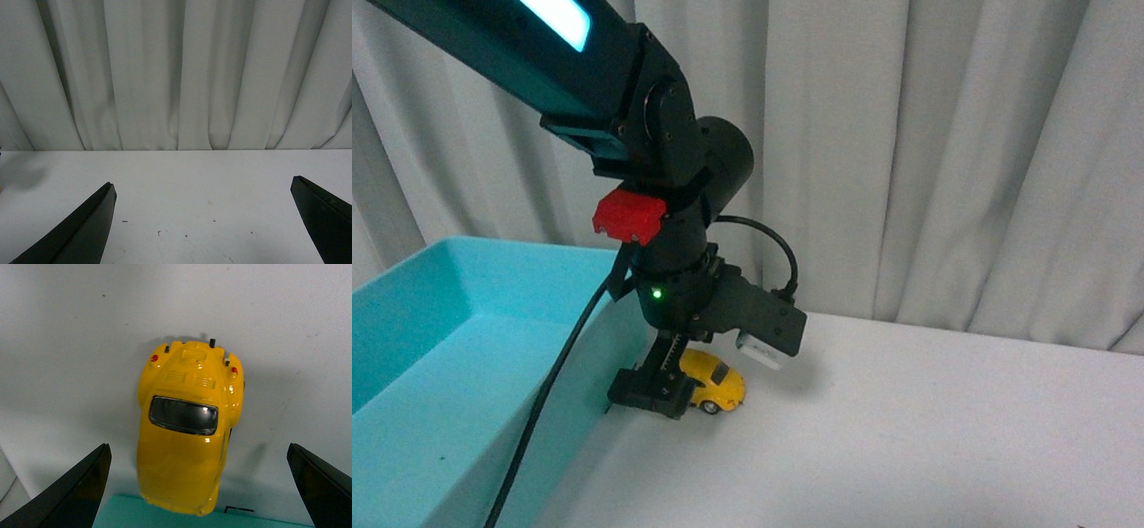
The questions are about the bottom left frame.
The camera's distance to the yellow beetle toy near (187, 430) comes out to 0.075 m.
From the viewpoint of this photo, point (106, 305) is 0.095 m away.
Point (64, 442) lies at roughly 0.148 m from the camera.
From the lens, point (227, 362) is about 0.083 m away.
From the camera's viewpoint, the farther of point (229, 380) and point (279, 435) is point (279, 435).
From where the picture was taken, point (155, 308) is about 0.091 m away.
